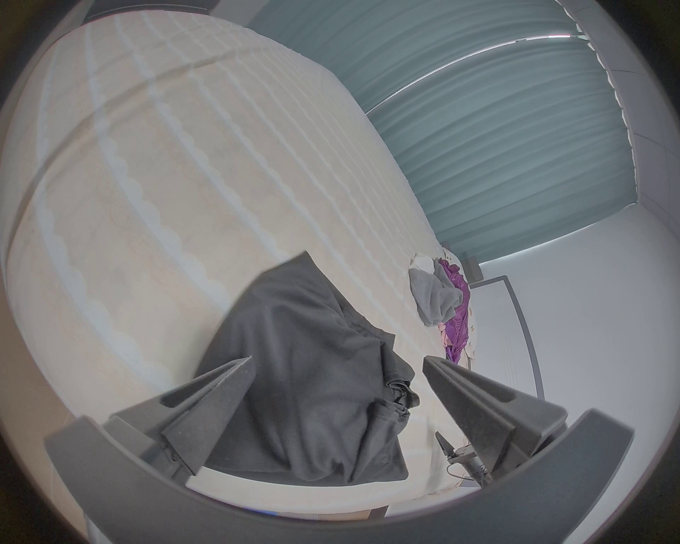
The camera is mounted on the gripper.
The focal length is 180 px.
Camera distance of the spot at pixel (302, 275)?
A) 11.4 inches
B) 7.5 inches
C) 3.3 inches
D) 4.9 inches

B)

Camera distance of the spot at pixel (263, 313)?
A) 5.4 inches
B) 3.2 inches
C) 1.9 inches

A)

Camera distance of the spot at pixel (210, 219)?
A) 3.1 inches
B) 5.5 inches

B)

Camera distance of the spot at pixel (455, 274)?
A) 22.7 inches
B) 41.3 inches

A)

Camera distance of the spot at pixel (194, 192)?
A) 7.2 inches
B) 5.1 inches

B)

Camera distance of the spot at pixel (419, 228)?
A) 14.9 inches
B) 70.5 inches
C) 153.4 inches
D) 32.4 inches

D)

